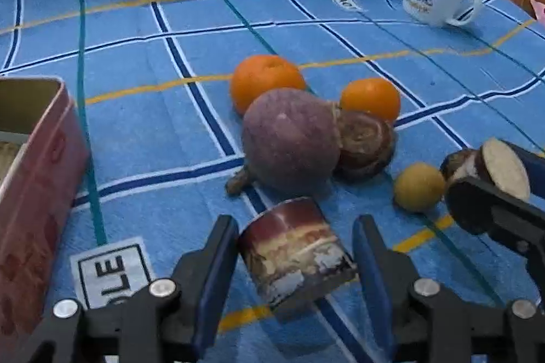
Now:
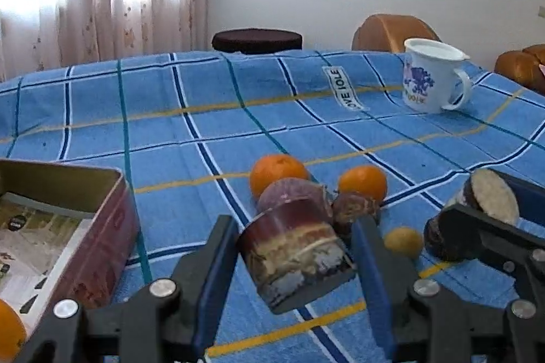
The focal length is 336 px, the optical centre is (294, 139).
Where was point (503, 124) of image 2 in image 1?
[511, 52]
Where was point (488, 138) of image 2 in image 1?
[496, 65]
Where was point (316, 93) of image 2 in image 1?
out of view
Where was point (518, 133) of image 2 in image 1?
[527, 66]
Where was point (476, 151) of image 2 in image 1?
[485, 77]
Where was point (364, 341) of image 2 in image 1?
hidden
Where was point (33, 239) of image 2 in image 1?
out of view
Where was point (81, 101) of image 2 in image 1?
out of view
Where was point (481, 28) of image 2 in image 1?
out of view
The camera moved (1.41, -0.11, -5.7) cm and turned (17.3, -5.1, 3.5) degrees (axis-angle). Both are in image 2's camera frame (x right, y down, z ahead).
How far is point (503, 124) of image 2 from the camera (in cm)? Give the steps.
Same point in image 1: (511, 52)
Lens distortion: too large to triangulate
Estimated depth: about 41.9 cm
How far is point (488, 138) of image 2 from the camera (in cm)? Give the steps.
Same point in image 1: (496, 65)
Lens distortion: too large to triangulate
Estimated depth: about 40.0 cm
